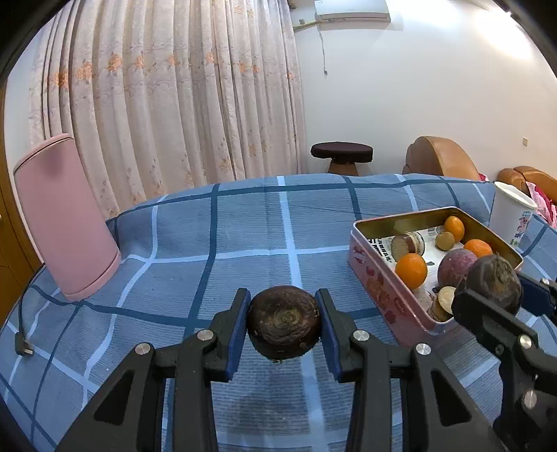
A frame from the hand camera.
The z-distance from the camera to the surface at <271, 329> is 94 mm.
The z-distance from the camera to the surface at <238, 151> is 1362 mm.
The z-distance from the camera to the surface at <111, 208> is 708 mm.
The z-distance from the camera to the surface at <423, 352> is 60 mm.
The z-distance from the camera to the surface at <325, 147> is 1931 mm.
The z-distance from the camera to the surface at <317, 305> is 105 mm.
